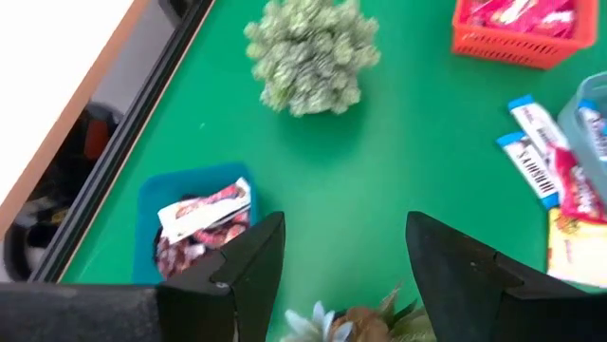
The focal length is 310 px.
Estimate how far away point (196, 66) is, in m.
0.48
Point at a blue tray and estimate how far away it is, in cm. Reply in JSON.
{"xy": [201, 181], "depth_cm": 35.3}
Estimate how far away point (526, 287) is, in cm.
5.7
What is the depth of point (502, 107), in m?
0.39
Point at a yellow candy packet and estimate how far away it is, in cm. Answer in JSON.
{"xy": [576, 236], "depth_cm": 32.2}
